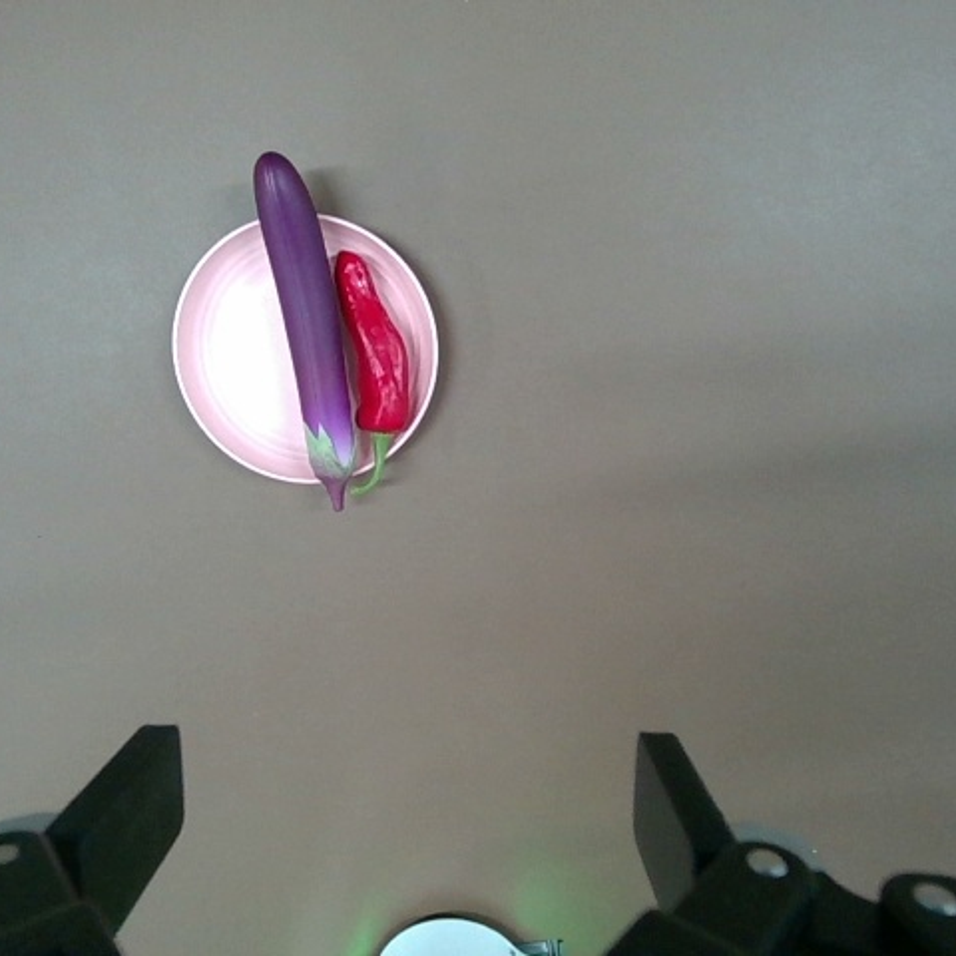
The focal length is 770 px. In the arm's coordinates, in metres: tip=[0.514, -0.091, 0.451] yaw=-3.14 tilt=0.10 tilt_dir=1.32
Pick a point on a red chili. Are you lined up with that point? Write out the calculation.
Red chili: at (383, 409)
Spot straight below the gripper: (460, 457)
Offset right in the picture ≈ -0.055 m
Offset up in the picture ≈ 0.043 m
Picture right, in the arm's axes = (cos(yaw), sin(yaw)) = (cos(-3.14), sin(-3.14)) = (-1.000, -0.002)
Picture up, in the arm's axes = (-sin(yaw), cos(yaw)) = (0.002, -1.000)
Move = offset right × picture right + offset up × picture up = -0.055 × (-1.000, -0.002) + 0.043 × (0.002, -1.000) = (0.055, -0.043) m
New position = tip + move = (0.514, -0.091) + (0.055, -0.043) = (0.569, -0.134) m
Distance to move = √(0.055² + (-0.043)²) = 0.070 m
Lined up (within 0.02 m)? 0.070 ≥ 0.02, so no
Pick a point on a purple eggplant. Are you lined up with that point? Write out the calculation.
Purple eggplant: at (285, 210)
Spot straight below the gripper: (460, 457)
Offset right in the picture ≈ -0.112 m
Offset up in the picture ≈ 0.179 m
Picture right, in the arm's axes = (cos(yaw), sin(yaw)) = (cos(-3.14), sin(-3.14)) = (-1.000, -0.002)
Picture up, in the arm's axes = (-sin(yaw), cos(yaw)) = (0.002, -1.000)
Move = offset right × picture right + offset up × picture up = -0.112 × (-1.000, -0.002) + 0.179 × (0.002, -1.000) = (0.112, -0.179) m
New position = tip + move = (0.514, -0.091) + (0.112, -0.179) = (0.626, -0.270) m
Distance to move = √(0.112² + (-0.179)²) = 0.211 m
Lined up (within 0.02 m)? 0.211 ≥ 0.02, so no
